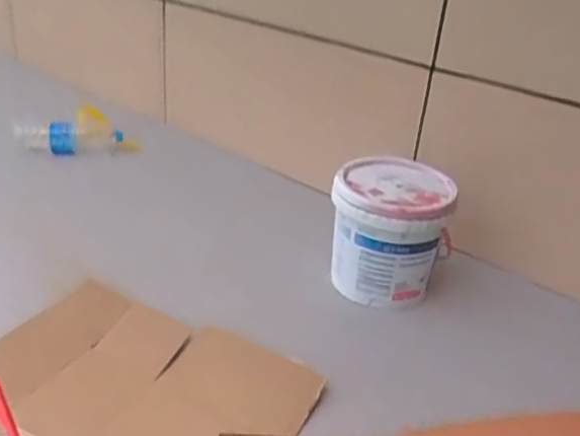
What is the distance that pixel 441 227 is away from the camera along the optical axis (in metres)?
1.32

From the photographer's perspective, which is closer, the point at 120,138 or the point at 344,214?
the point at 344,214

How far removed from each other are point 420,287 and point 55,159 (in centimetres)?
125.2

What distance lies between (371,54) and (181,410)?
3.387ft

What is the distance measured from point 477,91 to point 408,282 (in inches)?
18.74

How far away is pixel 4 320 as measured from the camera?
146.3 centimetres

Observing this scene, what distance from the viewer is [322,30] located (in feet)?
5.79

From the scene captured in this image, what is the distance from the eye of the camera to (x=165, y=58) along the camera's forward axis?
85.08 inches

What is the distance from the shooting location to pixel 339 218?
1348 millimetres

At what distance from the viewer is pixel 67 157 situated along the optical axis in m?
2.04

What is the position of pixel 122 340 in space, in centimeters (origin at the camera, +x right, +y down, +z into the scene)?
(-31.3, 22.9, 120.3)

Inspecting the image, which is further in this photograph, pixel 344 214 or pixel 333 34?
pixel 333 34

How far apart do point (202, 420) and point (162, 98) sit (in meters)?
1.41

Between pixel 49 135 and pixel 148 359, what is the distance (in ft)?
3.54

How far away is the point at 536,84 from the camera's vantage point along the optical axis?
1408 mm

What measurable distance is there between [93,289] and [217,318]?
28.4cm

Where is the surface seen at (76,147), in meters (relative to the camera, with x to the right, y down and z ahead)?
(-0.691, -0.228, 2.070)

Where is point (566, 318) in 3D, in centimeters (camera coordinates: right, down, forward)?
(61.1, 22.3, 146.0)

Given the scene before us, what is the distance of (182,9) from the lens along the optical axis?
209.2 centimetres

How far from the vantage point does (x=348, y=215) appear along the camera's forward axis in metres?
1.32

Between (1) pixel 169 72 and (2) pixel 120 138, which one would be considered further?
(1) pixel 169 72

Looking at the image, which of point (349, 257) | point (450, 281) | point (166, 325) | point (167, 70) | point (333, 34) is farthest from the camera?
point (167, 70)

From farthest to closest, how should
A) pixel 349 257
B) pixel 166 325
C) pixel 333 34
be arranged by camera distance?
pixel 333 34, pixel 349 257, pixel 166 325
